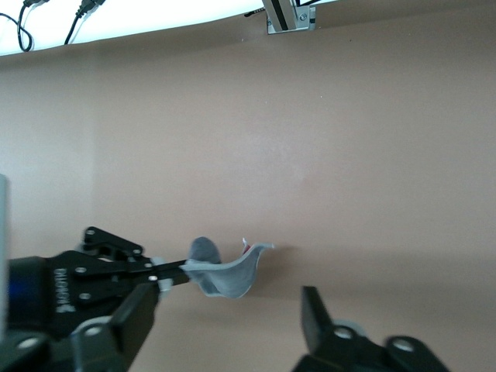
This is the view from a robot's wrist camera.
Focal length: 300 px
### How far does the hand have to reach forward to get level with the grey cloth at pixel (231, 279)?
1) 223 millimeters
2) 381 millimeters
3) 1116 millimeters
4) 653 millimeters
1) 223 millimeters

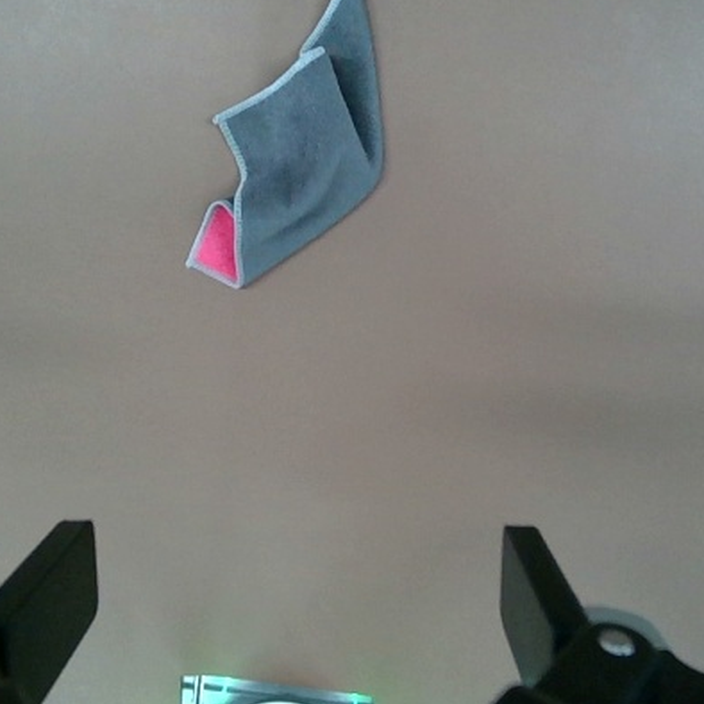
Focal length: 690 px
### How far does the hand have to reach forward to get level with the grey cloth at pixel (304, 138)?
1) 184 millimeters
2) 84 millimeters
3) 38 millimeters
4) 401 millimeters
4) 401 millimeters

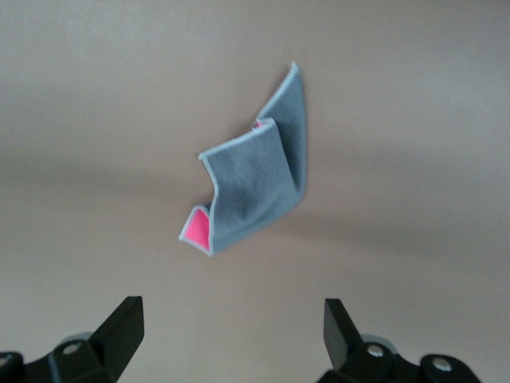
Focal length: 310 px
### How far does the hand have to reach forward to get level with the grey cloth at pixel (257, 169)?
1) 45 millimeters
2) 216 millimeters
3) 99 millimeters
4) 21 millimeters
2) 216 millimeters

